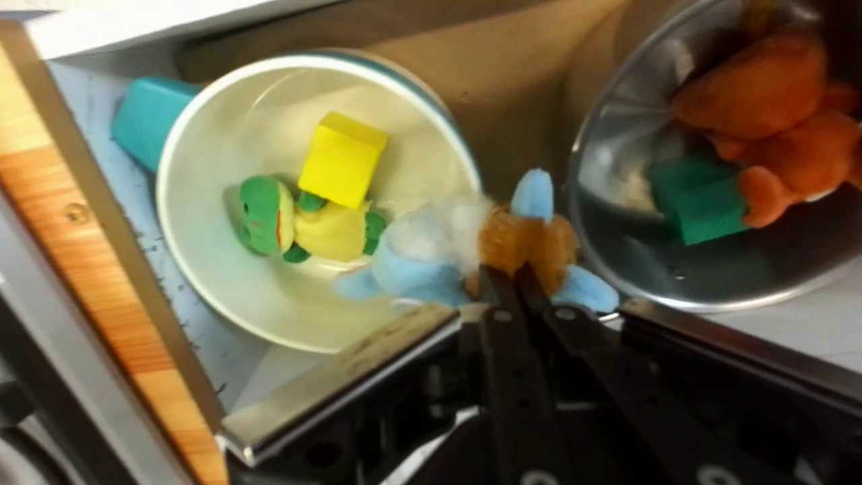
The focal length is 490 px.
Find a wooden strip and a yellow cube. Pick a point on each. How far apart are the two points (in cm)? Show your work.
Wooden strip: pixel (52, 182), depth ≈ 16.0 cm
Yellow cube: pixel (348, 143), depth ≈ 19.8 cm
Gap in the image plane ≈ 9.2 cm
Depth gap = 19.8 - 16.0 = 3.8 cm
Distance = √(gap in the image plane² + depth gap²) = √(9.2² + 3.8²) = 10.0 cm
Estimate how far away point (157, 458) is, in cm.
19.8
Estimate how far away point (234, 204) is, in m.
0.209
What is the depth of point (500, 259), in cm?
15.8
